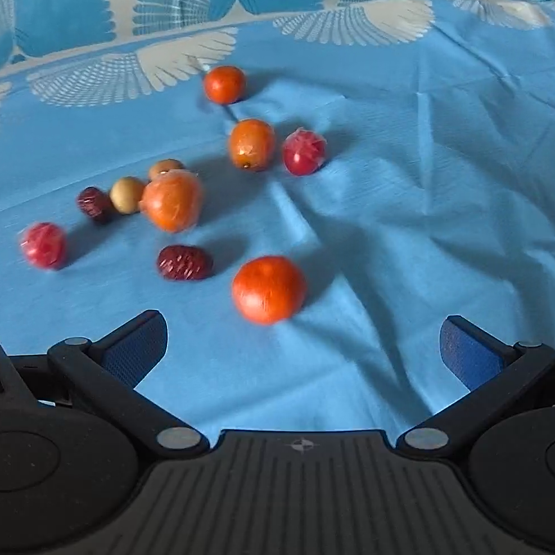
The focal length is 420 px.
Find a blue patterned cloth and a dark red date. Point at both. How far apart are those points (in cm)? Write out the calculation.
Blue patterned cloth: pixel (477, 179), depth: about 29.1 cm
Dark red date: pixel (184, 263), depth: about 22.5 cm
Offset across the image: about 20.0 cm
Depth offset = 29.1 - 22.5 = 6.6 cm
Straight-line distance = sqrt(offset across the image^2 + depth offset^2) = sqrt(20.0^2 + 6.6^2) = 21.1 cm
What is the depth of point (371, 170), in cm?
29.7
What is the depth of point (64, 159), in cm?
31.3
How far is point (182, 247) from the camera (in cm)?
22.9
